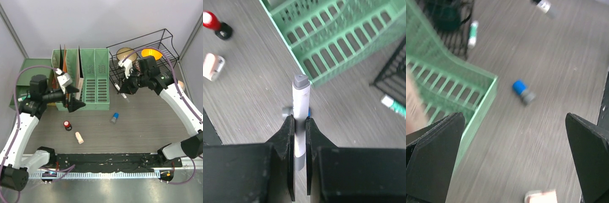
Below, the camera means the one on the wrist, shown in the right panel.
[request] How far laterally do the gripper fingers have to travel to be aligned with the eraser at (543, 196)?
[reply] right: 2.1 in
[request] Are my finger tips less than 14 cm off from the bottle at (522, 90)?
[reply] no
